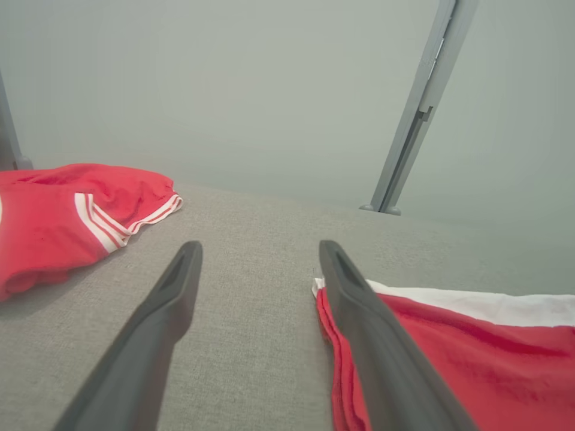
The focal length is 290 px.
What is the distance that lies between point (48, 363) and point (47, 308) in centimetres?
5.3

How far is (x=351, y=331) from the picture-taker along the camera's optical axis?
7.9 cm

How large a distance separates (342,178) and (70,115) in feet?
2.354

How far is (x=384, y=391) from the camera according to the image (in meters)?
0.060

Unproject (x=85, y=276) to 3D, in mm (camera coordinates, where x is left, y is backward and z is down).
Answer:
(187, -255, 57)

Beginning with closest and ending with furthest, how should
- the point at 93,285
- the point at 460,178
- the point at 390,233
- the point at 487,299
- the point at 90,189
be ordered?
the point at 93,285 < the point at 487,299 < the point at 90,189 < the point at 390,233 < the point at 460,178

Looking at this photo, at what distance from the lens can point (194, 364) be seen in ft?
0.664

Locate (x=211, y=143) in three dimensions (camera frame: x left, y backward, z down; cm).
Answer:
(19.3, -74.4, -18.4)

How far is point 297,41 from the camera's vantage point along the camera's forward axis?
637 mm

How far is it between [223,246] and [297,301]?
0.356 ft

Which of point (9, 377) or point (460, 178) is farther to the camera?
point (460, 178)

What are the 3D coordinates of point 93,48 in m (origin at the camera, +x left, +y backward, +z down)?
(0.438, -0.636, -0.381)

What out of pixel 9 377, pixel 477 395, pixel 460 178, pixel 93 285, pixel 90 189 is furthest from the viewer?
pixel 460 178

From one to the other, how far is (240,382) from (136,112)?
2.346 ft

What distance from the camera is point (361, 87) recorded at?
0.681 metres

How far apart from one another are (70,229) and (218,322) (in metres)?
0.157

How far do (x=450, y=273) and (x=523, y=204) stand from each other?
651 millimetres

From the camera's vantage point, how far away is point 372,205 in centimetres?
82.6

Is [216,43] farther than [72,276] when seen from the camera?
Yes

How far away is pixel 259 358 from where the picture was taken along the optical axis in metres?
0.216

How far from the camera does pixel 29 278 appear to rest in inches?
8.25

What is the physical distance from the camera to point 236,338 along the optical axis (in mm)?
226
